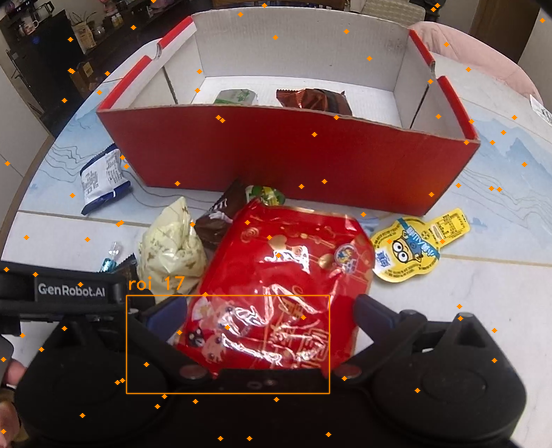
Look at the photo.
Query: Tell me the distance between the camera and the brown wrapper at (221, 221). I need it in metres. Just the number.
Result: 0.181
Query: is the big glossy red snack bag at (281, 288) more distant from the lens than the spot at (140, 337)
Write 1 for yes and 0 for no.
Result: 1
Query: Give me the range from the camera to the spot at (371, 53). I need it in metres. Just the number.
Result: 0.266
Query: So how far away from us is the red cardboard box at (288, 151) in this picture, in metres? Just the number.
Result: 0.172
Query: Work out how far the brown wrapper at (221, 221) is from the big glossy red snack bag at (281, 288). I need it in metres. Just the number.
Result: 0.064
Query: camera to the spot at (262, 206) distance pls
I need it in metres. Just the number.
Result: 0.185
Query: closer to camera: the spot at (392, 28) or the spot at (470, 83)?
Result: spot at (392, 28)
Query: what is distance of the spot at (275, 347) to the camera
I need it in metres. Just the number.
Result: 0.133
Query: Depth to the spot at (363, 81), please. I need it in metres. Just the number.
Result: 0.307
